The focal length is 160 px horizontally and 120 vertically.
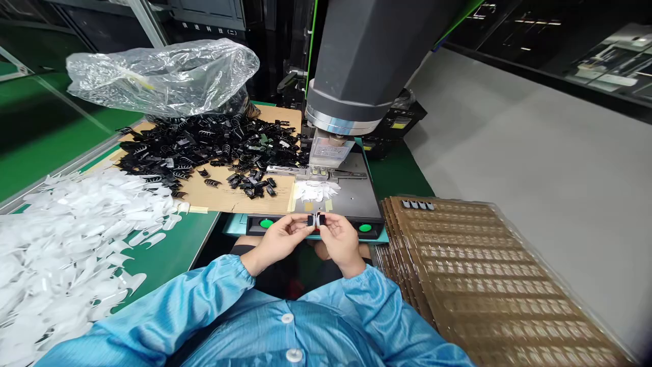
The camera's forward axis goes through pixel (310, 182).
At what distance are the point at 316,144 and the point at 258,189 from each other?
0.776ft

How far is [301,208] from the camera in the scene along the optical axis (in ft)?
1.508

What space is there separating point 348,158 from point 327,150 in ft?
1.031

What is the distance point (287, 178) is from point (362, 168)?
0.969 feet

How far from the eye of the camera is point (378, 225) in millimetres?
524

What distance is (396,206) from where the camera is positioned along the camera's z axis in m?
0.641

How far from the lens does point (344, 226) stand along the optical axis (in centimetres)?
35.2

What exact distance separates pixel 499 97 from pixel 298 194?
2.359m

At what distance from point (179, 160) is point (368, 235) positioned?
65.2 centimetres

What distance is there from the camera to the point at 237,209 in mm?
432

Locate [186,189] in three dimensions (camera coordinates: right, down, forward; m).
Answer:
(-0.345, 0.027, 0.452)

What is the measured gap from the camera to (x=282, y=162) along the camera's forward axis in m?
0.533

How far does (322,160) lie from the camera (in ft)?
1.383

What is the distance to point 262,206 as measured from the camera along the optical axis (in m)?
0.445

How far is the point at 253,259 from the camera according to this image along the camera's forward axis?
29.7 cm

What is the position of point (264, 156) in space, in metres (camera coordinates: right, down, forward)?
(-0.147, -0.107, 0.518)

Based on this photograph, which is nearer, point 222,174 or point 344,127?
point 344,127

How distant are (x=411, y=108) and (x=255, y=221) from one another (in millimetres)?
1788

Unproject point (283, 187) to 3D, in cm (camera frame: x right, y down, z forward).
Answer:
(-8.3, 2.4, 49.6)
